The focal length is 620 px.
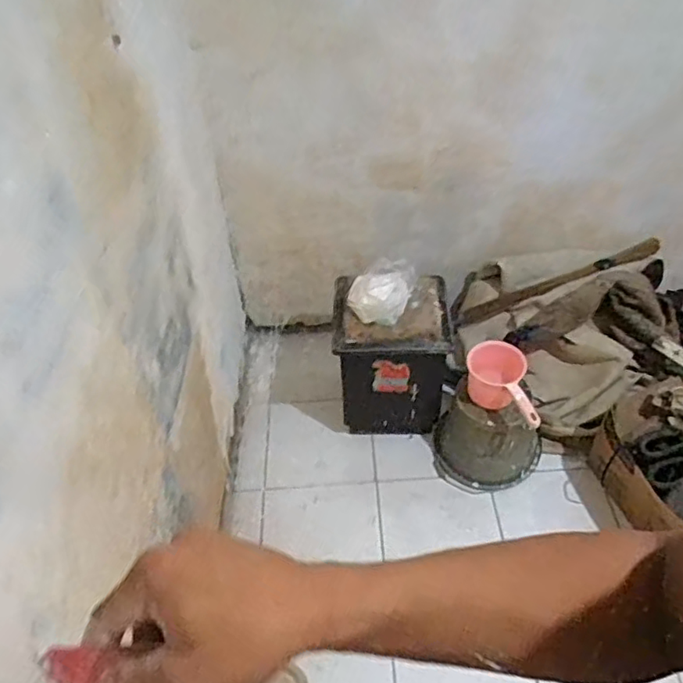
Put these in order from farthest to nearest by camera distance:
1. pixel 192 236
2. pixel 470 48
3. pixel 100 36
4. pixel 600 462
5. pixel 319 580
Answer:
pixel 192 236 → pixel 600 462 → pixel 470 48 → pixel 100 36 → pixel 319 580

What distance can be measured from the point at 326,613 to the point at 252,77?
1.388 metres

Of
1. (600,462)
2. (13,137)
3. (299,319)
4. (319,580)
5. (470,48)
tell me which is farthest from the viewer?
(299,319)

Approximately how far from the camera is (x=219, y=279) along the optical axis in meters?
1.822

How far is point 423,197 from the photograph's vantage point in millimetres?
1722

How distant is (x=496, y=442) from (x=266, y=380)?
0.767 metres

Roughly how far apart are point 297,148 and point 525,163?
59.9cm

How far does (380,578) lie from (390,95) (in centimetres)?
134.9

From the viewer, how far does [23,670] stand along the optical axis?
588mm

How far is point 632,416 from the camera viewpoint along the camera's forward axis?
4.751 ft

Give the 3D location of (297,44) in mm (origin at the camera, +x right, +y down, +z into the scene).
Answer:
(-96, -656, 1386)

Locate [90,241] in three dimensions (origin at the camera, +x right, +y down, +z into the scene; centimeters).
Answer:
(-33.9, -13.6, 85.8)

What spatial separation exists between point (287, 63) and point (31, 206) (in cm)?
90.2

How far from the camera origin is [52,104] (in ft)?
2.547

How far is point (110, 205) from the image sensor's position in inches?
36.88

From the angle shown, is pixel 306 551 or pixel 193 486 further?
pixel 306 551

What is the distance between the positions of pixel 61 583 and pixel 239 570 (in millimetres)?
478

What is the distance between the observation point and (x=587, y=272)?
167.9cm

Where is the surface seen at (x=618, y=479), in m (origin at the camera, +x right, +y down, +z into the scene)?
(0.647, 0.322, 1.418)

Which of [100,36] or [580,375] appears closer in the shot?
[100,36]

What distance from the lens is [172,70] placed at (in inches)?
56.26

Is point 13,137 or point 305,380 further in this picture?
point 305,380

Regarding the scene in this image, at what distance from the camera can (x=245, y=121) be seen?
1.553 meters
